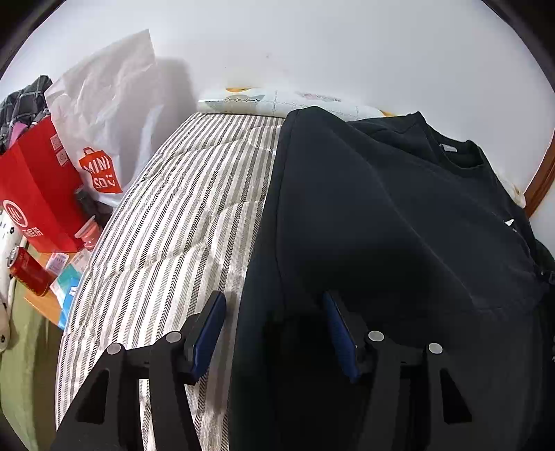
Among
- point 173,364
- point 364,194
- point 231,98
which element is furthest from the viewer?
point 231,98

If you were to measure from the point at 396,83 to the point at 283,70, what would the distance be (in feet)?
0.606

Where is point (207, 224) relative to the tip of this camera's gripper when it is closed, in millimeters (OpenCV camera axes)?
(-48, -46, 21)

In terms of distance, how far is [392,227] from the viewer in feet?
0.441

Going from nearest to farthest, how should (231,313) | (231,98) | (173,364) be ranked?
1. (173,364)
2. (231,313)
3. (231,98)

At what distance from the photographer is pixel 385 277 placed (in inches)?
4.70

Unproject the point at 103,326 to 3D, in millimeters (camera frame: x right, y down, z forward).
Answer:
(-109, 56, 96)

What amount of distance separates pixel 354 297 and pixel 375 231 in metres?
0.048

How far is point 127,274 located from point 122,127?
23.9 centimetres

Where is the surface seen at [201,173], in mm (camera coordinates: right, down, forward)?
(-67, -62, 184)

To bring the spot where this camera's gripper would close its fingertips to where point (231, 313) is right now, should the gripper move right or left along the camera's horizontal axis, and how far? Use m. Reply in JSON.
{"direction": "left", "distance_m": 0.023}

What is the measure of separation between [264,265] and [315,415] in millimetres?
91

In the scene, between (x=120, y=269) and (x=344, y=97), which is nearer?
(x=120, y=269)

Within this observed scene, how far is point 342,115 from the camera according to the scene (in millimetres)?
257

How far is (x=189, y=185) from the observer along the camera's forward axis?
173 mm

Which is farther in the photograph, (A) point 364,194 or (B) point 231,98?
(B) point 231,98

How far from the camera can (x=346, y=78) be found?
24.6 cm

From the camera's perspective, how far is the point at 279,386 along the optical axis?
0.090 m

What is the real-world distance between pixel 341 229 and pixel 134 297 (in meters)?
0.141

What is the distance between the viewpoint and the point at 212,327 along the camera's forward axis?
91 millimetres

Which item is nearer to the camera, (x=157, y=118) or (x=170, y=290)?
(x=170, y=290)

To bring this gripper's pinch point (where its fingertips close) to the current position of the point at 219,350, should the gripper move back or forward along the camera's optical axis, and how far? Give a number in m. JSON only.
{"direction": "back", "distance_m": 0.029}

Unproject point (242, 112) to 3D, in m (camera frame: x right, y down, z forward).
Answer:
(-0.043, -0.182, 0.264)

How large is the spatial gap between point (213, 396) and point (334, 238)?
116 millimetres

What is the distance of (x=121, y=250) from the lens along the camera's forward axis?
0.427ft

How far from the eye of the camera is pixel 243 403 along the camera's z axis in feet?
0.265

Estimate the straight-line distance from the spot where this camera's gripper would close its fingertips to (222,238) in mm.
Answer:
51
